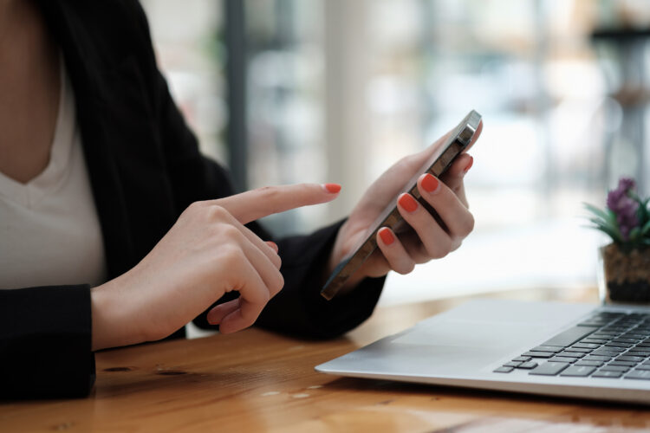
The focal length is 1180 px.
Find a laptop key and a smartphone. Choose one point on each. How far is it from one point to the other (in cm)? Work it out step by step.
Laptop key: pixel (569, 336), depth ≈ 67.7 cm
Smartphone: pixel (392, 210), depth ≈ 71.2 cm
Gap across the image ≈ 12.3 cm
Depth gap = 71.2 - 67.7 = 3.5 cm
Total distance = sqrt(gap across the image^2 + depth gap^2) = sqrt(12.3^2 + 3.5^2) = 12.8 cm
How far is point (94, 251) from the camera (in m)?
0.81
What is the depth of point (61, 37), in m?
0.83
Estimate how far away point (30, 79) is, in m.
0.82
